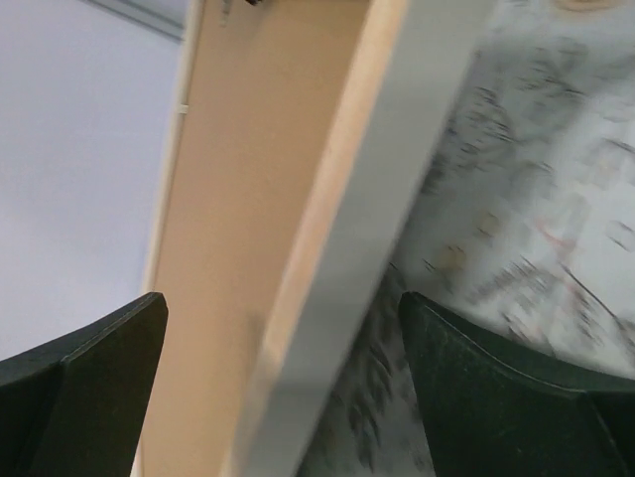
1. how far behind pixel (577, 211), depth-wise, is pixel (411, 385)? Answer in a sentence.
The depth gap between pixel (577, 211) and the farther pixel (411, 385) is 3.6 cm.
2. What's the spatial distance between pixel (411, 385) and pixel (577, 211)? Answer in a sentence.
Measured point to point, pixel (411, 385) and pixel (577, 211) are 8.1 cm apart.
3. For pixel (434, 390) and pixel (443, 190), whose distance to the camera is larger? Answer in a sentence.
Between pixel (434, 390) and pixel (443, 190), the greater distance from the camera belongs to pixel (443, 190).
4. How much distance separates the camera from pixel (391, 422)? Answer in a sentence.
Measured from the camera, pixel (391, 422) is 16.4 cm away.
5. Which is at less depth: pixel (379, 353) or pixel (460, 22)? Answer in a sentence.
Of pixel (379, 353) and pixel (460, 22), the lower depth value goes to pixel (460, 22).
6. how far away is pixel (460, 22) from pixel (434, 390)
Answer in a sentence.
The direct distance between pixel (434, 390) and pixel (460, 22) works out to 9.0 cm.
